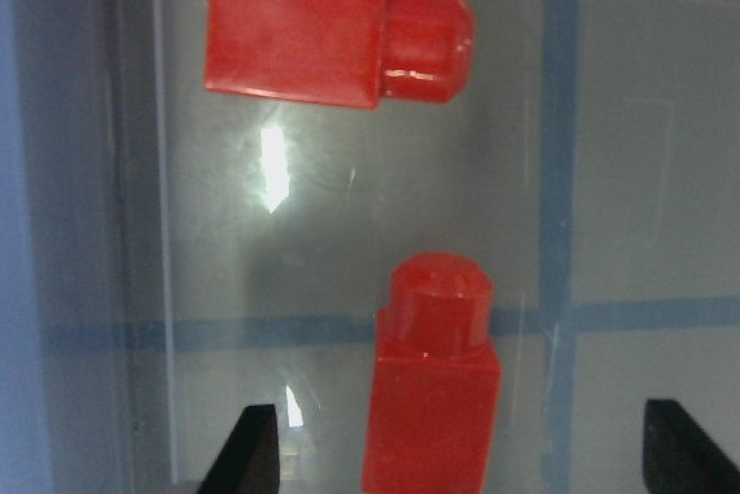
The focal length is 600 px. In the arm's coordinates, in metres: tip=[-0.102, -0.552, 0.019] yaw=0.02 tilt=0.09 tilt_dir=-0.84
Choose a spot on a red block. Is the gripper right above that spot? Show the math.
Red block: at (429, 397)
Spot straight below the gripper: (457, 415)
Offset right in the picture ~ -0.008 m
Offset up in the picture ~ 0.012 m
Picture right, in the arm's axes = (cos(yaw), sin(yaw)) = (cos(0.02), sin(0.02)) = (1.000, 0.020)
Picture up, in the arm's axes = (-sin(yaw), cos(yaw)) = (-0.020, 1.000)
Move = offset right * picture right + offset up * picture up = -0.008 * (1.000, 0.020) + 0.012 * (-0.020, 1.000) = (-0.008, 0.012) m
Target = tip + move = (-0.102, -0.552) + (-0.008, 0.012) = (-0.110, -0.540) m
Distance to move = sqrt((-0.008)**2 + 0.012**2) = 0.014 m
Lined up (within 0.02 m)? 0.014 < 0.02, so yes
